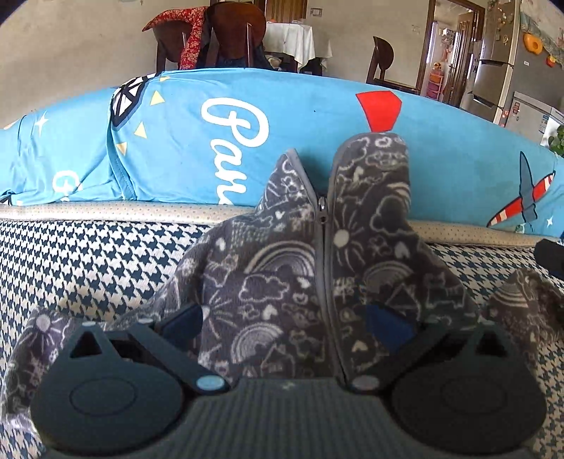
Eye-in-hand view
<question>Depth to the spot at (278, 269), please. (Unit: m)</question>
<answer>About 0.208 m</answer>
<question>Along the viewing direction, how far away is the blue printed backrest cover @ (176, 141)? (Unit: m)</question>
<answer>About 0.283 m</answer>
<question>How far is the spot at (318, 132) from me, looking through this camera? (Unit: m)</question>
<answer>About 0.282 m</answer>
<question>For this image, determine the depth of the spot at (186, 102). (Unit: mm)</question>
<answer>About 265 mm</answer>
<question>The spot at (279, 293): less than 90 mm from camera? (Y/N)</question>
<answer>N</answer>
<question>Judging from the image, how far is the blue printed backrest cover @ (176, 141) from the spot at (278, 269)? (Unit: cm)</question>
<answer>About 20.7 cm</answer>
